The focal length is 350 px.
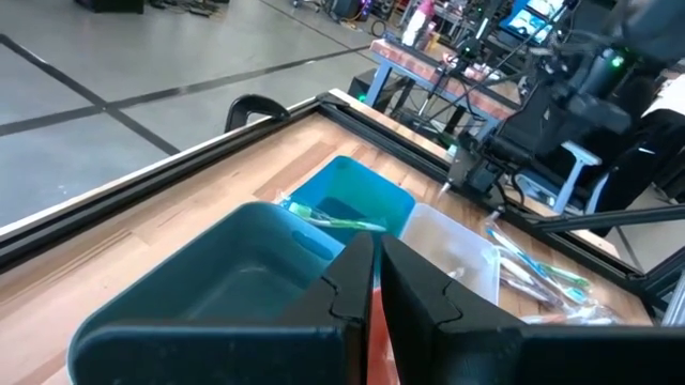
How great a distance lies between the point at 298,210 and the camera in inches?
14.57

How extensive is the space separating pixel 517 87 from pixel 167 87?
2.171 metres

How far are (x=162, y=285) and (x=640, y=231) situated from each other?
4.304 metres

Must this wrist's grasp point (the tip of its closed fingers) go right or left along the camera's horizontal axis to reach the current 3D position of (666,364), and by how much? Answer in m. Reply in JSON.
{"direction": "right", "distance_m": 0.023}

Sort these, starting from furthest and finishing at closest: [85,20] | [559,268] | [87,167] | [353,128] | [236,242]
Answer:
[85,20] > [87,167] > [353,128] > [559,268] > [236,242]

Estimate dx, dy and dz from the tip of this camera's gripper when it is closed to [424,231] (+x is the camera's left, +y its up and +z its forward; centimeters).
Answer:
(-10.6, -3.3, 39.5)

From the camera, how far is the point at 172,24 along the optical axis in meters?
3.260

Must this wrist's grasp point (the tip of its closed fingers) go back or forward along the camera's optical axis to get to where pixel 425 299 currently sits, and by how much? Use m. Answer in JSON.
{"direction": "back", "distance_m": 0.044}

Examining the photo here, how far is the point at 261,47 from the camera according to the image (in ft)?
12.034

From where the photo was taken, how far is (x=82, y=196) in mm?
348

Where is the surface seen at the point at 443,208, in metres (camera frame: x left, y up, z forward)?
(-0.180, -0.023, 0.631)

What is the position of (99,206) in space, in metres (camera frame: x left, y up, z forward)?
(0.243, -0.011, 0.341)

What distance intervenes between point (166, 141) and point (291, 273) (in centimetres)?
182.6

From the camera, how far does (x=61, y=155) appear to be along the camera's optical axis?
1.539m

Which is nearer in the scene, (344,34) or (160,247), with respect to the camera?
(160,247)

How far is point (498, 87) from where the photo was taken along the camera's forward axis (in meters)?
1.703

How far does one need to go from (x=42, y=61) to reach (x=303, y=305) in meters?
2.764

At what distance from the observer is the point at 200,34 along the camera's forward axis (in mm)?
3315

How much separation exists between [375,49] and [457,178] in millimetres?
1225

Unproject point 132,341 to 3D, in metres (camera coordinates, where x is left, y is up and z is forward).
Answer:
(0.021, -0.015, 0.035)

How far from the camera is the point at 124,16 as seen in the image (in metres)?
2.975

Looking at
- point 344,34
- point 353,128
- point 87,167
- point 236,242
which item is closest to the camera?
point 236,242

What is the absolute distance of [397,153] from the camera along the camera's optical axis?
2.367 feet

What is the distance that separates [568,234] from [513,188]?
145 mm

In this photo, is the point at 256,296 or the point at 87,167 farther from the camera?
the point at 87,167

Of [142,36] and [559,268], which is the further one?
[142,36]

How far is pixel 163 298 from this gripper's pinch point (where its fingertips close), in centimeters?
22.0
